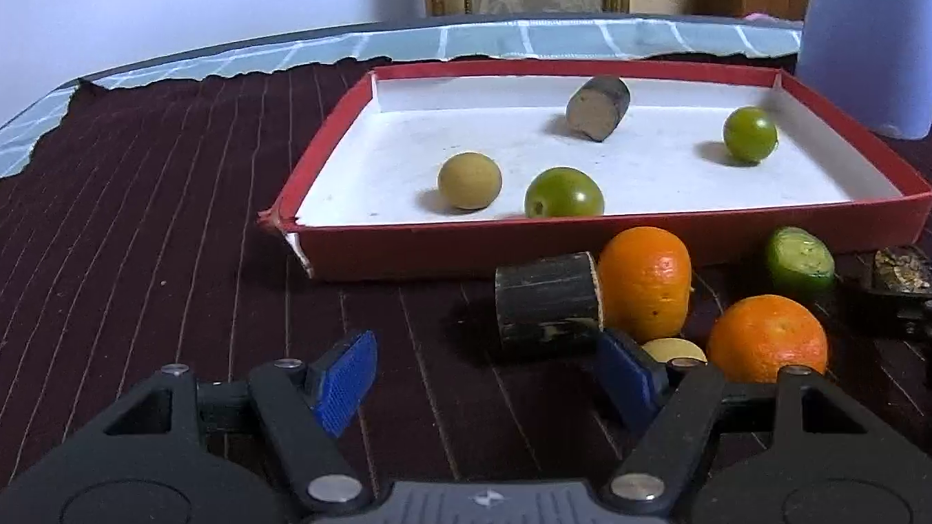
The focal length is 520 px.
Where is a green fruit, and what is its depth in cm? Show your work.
Position in the image: (559, 191)
Edge pixels: (526, 192), (600, 191)
Size in the image = sqrt((600 - 526)^2 + (192 - 191)^2) = 74 px
Physical size: about 3.2 cm
Distance from the camera = focal length * physical size / size in the image = 520 * 3.2 / 74 = 22.5 cm
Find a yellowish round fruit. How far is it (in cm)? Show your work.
Position in the image: (471, 182)
Edge pixels: (437, 181), (501, 181)
Size in the image = 501 - 437 = 64 px
Physical size: about 3.1 cm
Distance from the camera = focal length * physical size / size in the image = 520 * 3.1 / 64 = 25.2 cm
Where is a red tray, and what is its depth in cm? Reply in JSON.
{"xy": [360, 210], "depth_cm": 25.8}
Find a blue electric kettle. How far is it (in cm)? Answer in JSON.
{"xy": [877, 48], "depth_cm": 31.5}
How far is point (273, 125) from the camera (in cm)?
36.5
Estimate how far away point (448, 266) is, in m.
0.206
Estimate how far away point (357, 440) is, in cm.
15.2
